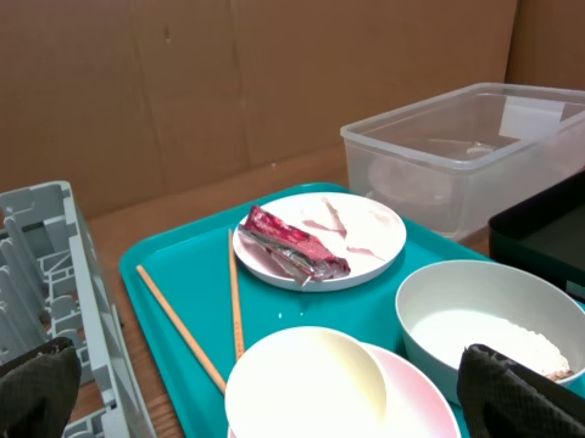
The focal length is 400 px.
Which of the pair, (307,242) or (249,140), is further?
(249,140)

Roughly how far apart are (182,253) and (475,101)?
0.500 m

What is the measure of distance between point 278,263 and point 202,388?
0.439ft

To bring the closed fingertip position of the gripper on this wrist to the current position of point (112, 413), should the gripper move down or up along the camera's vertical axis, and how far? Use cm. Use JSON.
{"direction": "down", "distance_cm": 4.9}

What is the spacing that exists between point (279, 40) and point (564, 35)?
63.8 centimetres

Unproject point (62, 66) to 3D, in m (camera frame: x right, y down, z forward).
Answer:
(-0.284, -0.189, 0.472)

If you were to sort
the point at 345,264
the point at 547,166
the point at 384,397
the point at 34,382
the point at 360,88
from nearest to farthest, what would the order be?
the point at 34,382, the point at 384,397, the point at 345,264, the point at 547,166, the point at 360,88

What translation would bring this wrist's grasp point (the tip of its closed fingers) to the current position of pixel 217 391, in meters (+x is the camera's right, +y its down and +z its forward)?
(-0.049, 0.093, 0.192)

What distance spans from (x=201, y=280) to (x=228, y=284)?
31 millimetres

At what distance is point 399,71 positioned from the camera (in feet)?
2.498

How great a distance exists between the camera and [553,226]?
17.42 inches

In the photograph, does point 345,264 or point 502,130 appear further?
point 502,130

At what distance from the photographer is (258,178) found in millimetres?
637

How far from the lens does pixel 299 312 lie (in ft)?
1.164

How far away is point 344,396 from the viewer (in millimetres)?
224

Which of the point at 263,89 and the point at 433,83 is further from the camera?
the point at 433,83

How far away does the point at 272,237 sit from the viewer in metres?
0.396

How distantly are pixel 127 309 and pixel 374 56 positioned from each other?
0.596 meters

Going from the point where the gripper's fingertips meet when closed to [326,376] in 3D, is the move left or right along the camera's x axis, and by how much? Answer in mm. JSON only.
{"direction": "right", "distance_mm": 25}

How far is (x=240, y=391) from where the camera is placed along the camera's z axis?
0.696 ft

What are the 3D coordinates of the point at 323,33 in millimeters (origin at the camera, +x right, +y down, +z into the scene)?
(50, -302, 646)

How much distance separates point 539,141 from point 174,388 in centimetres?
42.7

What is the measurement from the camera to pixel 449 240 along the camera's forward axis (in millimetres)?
410

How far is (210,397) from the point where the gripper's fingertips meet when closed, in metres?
0.218

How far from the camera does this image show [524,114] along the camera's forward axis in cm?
60.5

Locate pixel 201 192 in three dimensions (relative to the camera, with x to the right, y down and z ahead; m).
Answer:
(-0.141, -0.040, 0.606)

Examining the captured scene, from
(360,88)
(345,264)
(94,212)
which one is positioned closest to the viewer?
(345,264)
